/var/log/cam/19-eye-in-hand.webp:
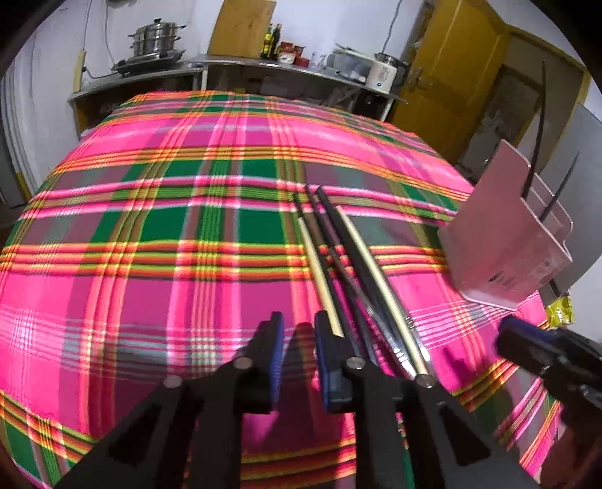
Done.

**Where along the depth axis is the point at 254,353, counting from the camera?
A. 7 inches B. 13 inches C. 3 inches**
C

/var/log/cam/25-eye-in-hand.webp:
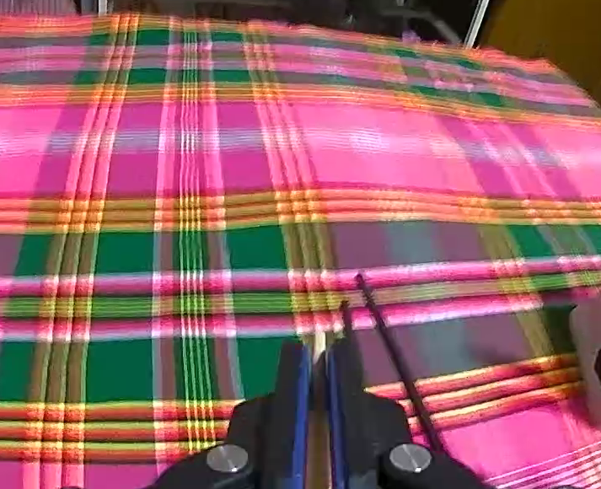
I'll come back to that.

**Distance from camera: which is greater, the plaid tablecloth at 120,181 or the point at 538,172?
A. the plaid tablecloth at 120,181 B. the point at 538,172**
B

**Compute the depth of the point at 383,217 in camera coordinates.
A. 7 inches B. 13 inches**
B

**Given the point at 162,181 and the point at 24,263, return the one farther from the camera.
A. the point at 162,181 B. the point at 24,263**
A

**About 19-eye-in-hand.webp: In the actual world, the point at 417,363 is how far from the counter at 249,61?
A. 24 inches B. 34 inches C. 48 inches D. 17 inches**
C

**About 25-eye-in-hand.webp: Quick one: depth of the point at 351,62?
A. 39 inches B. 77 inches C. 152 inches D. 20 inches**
D

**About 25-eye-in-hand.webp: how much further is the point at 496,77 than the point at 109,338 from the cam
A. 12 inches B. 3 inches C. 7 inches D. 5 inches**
A

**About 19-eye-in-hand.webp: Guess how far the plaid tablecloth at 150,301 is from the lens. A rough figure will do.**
5 inches

